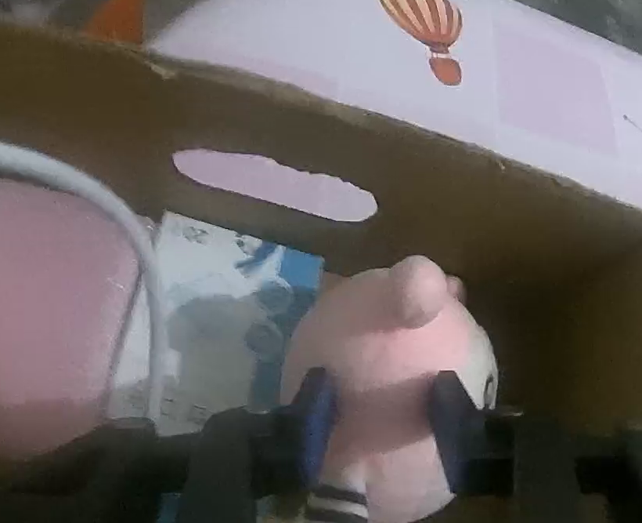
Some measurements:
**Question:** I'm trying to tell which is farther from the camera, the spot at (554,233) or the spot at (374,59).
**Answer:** spot at (374,59)

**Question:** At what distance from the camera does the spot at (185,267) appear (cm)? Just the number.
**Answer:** 23.1

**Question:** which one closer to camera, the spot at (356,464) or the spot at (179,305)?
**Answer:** spot at (356,464)

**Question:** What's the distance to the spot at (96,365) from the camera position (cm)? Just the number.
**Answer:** 20.9

